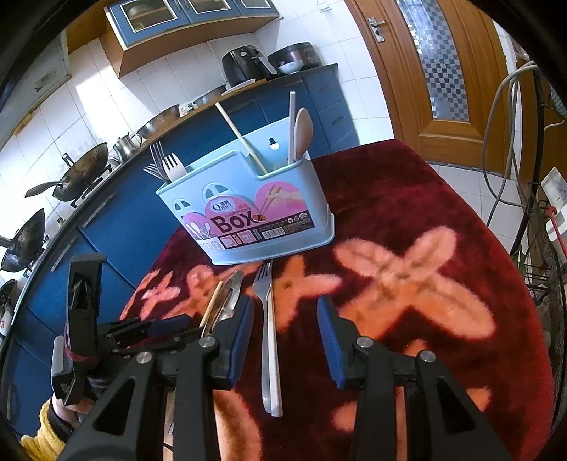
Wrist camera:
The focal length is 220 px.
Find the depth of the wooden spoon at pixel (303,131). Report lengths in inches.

6.5 in

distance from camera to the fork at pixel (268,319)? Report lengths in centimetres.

19.6 cm

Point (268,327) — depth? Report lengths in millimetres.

191 mm

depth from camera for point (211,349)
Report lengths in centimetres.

7.3 cm

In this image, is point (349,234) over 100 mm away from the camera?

yes

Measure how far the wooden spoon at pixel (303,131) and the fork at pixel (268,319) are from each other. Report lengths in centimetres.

17.1 cm

